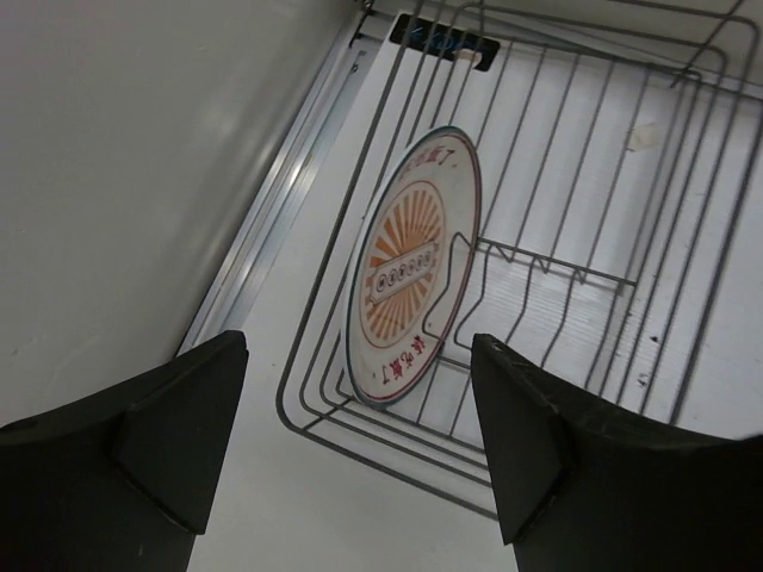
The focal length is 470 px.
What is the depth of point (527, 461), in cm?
9.3
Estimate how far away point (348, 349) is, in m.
0.287
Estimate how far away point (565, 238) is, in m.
0.418
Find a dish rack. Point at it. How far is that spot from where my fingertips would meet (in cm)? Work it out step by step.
Where the fingertips would meet: at (355, 343), depth ≈ 14.9 cm
Dish rack: at (618, 151), depth ≈ 42.0 cm
Ahead = object depth - fingertip depth = 42.0 - 14.9 = 27.1 cm
Right of the fingertips ≈ 22.7 cm
Down from the fingertips ≈ -14.2 cm
Straight-line distance = √(ahead² + right² + down²) = √(27.1² + 22.7² + (-14.2)²) = 38.1 cm
